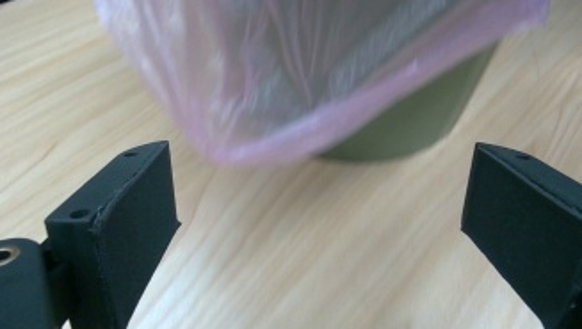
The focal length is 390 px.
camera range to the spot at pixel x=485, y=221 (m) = 0.090
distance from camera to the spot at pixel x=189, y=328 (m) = 0.172
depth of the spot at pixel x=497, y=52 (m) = 0.313
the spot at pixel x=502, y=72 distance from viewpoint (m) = 0.295
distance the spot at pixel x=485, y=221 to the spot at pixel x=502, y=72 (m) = 0.250
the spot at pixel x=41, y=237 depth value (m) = 0.202
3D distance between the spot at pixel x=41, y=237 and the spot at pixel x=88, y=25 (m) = 0.233
